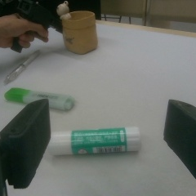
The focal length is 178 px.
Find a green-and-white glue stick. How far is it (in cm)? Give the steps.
Pixel: (96, 139)
Opposite edges: (93, 129), (95, 153)
Apparent size = sqrt((95 - 93)^2 + (153 - 129)^2) = 24 px
Real size ≈ 2.4 cm
Depth = focal length * real size / apparent size = 178 * 2.4 / 24 = 17.8 cm
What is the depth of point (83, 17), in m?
0.42
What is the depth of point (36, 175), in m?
0.19
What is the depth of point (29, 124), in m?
0.07
